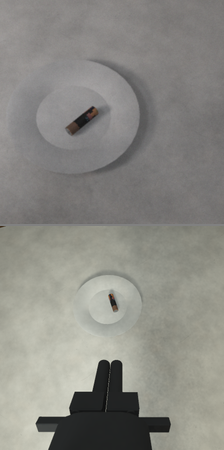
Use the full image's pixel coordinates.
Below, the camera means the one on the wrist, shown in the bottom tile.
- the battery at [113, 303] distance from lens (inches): 16.5
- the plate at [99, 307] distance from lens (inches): 17.1
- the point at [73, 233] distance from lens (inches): 20.6
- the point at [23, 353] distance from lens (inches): 16.7
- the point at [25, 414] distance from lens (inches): 15.0
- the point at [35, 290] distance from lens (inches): 18.7
